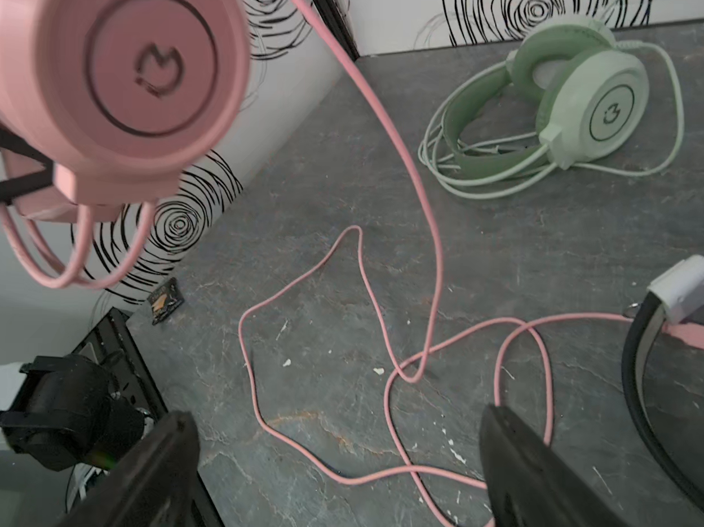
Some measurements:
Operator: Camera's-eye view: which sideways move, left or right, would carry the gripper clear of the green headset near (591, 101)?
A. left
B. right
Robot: A
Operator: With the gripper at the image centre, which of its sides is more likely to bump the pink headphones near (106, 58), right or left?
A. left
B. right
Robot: A
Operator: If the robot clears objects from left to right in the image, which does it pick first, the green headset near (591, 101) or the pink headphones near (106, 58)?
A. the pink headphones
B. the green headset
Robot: A
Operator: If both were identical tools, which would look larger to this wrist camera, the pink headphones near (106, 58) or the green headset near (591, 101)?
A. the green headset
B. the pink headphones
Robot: B
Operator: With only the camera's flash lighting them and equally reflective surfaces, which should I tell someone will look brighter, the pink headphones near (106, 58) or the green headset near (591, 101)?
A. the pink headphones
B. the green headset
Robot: A
